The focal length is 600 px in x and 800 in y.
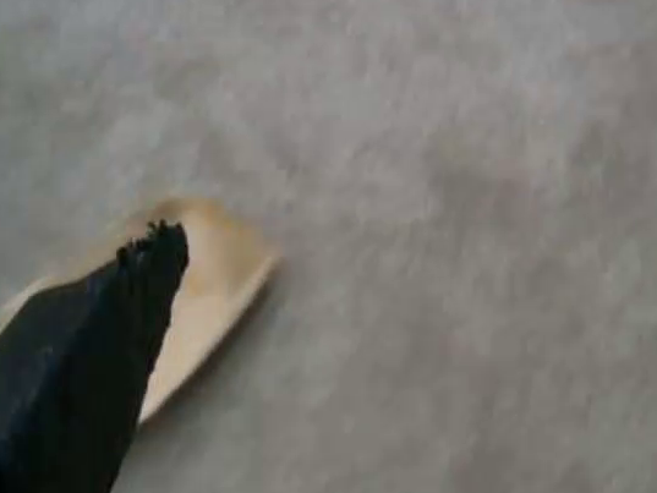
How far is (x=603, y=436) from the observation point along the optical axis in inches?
9.87

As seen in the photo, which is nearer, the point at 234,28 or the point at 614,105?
the point at 614,105

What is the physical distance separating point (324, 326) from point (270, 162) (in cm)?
11.2

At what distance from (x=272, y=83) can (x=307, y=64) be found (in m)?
0.028

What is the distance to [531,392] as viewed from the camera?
27.0 centimetres

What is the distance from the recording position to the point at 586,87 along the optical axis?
0.351 meters

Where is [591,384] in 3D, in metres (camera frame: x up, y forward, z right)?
(-0.048, 0.264, 0.122)

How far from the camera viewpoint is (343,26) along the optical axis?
1.475ft

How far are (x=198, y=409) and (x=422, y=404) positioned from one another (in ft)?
0.392

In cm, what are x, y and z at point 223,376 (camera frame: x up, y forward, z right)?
(-5.3, 32.6, -5.6)

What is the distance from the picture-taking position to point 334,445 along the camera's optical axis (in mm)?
287

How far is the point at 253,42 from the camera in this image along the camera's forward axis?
0.471m

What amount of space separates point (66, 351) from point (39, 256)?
0.366 m

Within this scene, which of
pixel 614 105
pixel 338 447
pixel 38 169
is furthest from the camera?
pixel 38 169

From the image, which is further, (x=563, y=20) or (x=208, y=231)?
(x=563, y=20)

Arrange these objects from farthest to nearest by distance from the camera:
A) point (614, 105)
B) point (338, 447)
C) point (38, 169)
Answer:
1. point (38, 169)
2. point (614, 105)
3. point (338, 447)

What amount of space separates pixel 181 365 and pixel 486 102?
0.216m

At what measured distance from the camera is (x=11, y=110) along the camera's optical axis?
0.518 m

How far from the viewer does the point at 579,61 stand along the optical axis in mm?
363

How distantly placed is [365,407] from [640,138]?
7.57 inches

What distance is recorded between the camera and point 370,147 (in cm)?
37.9

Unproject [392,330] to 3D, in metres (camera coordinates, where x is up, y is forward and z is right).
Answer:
(-0.033, 0.308, 0.034)

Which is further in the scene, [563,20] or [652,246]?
[563,20]
